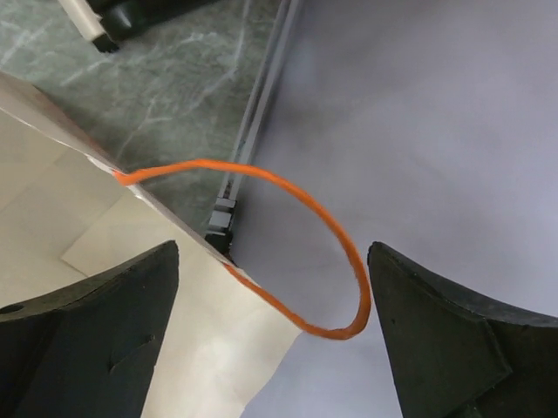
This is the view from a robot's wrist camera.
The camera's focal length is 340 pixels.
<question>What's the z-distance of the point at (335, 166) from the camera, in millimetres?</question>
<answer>350 mm</answer>
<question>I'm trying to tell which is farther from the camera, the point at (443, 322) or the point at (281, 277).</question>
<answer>The point at (281, 277)</answer>
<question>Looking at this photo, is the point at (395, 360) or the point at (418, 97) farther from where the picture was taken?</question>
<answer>The point at (418, 97)</answer>
